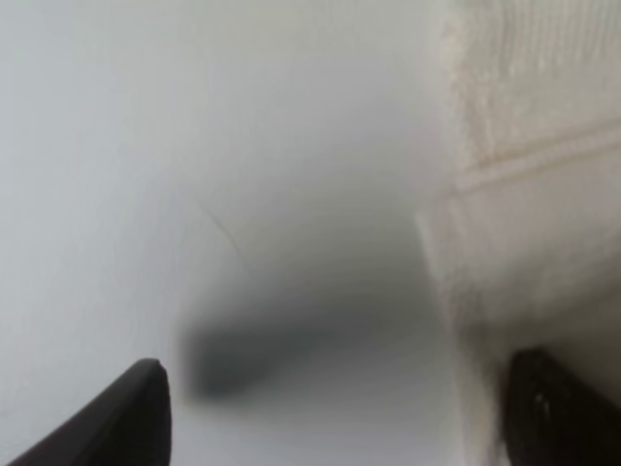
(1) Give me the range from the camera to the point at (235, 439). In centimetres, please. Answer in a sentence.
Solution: The estimated depth of the point at (235, 439) from the camera is 13.3 centimetres.
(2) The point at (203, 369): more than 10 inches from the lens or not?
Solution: no
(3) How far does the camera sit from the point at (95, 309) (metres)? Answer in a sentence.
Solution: The camera sees the point at (95, 309) at a depth of 0.124 metres.
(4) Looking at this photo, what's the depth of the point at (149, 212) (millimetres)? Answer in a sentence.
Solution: In camera coordinates, the point at (149, 212) has a depth of 115 millimetres.
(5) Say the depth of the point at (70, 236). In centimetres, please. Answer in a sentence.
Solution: Seen from the camera, the point at (70, 236) lies at a depth of 11.8 centimetres.
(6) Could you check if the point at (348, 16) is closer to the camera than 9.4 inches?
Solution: yes
